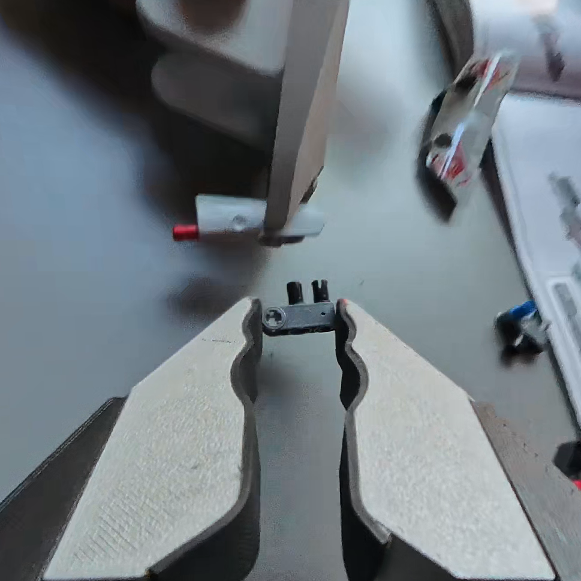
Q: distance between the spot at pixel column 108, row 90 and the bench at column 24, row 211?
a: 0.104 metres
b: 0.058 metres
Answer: b
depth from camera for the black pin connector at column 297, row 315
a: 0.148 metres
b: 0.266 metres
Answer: a
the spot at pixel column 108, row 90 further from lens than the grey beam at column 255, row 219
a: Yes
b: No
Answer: a
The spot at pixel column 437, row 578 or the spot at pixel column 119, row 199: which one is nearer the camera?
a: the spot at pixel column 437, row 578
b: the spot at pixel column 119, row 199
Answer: a
